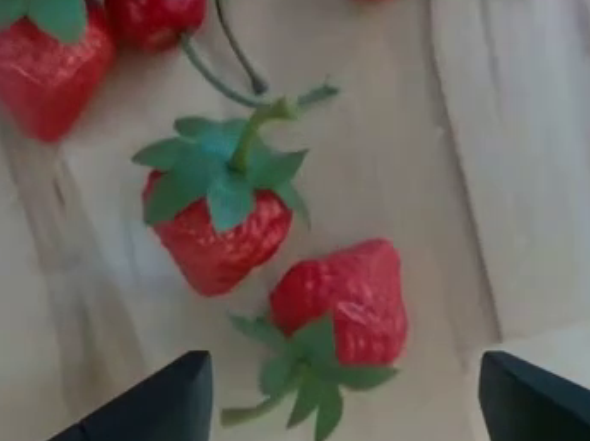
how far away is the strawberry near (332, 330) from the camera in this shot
112 mm

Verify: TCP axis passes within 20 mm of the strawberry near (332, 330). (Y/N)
Y

